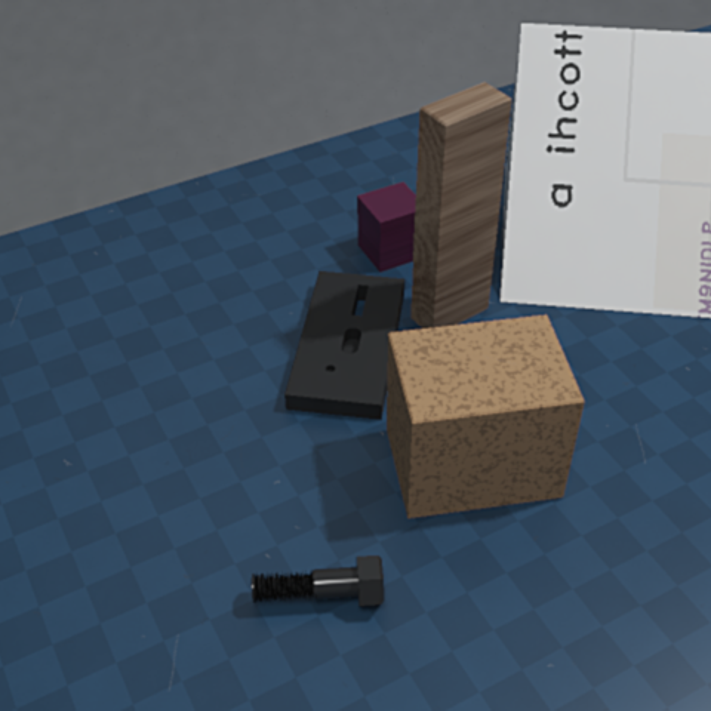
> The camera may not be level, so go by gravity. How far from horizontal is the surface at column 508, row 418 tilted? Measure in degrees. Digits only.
89
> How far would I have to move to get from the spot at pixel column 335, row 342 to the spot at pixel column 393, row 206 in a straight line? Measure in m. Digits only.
0.088
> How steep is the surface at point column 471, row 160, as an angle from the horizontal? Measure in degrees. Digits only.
90
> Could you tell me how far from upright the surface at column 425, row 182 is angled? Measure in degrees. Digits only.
0
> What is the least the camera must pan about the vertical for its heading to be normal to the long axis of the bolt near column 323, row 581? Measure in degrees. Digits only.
4
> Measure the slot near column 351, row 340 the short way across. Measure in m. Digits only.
0.008
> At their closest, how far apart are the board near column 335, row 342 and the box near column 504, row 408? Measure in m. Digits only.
0.006
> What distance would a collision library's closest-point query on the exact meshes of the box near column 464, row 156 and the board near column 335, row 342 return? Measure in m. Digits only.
0.005
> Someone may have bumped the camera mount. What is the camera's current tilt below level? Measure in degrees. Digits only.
45
